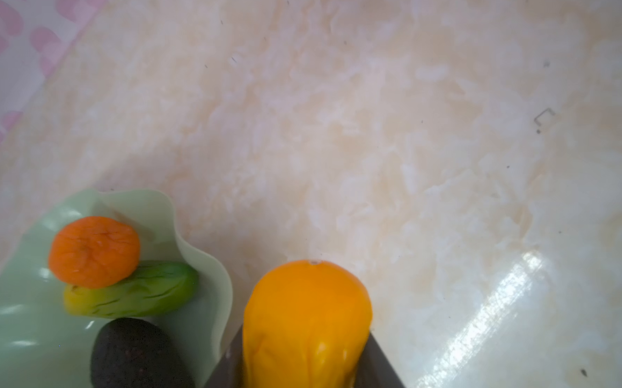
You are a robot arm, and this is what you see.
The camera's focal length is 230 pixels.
Prompt: I need the depth offset of the spot at (565, 181) relative to the orange at (94, 250), please. Report lengths in cm.
Response: 2

Prompt: Let me know the depth of the avocado at (139, 364). Report lengths in cm.
Response: 17

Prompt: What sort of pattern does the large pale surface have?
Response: A mottled, marble-like pattern

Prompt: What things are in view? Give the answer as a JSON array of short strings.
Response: ["pale green wavy-edged bowl", "small orange fruit", "green and yellow fruit or vegetable", "dark avocado", "yellow-orange rounded object at the gripper", "dark gripper fingers", "tabletop", "pink patterned material"]

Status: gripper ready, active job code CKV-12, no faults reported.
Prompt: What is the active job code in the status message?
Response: The active job code is CKV-12.

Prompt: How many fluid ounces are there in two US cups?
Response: 16 fluid ounces

Prompt: Say which is more distant from the camera: the spot at (76, 55) or the green fruit at (134, 290).
Response: spot at (76, 55)

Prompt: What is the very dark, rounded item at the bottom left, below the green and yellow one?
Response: It looks like an avocado.

